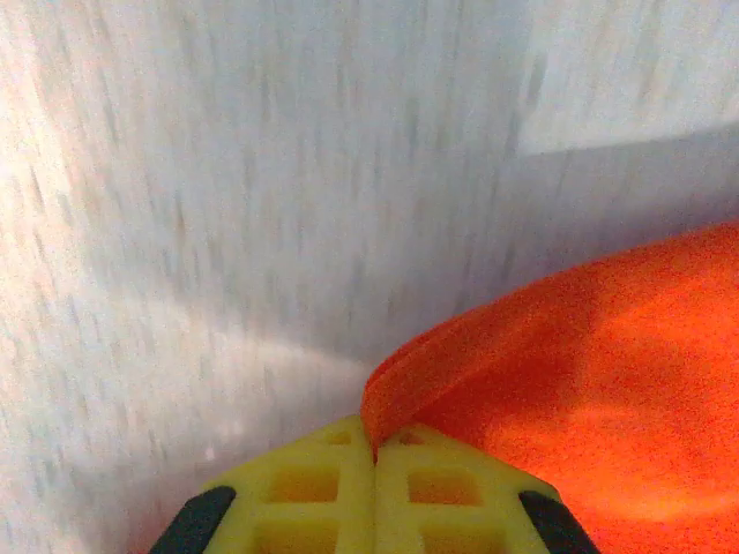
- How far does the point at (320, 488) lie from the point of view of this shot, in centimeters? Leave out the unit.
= 7
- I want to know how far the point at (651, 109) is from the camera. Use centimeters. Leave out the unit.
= 9
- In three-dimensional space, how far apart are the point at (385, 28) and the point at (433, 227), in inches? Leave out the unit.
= 2
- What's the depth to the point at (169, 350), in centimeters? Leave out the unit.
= 12
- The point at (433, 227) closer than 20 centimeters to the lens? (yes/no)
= yes
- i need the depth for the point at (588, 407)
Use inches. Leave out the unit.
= 4
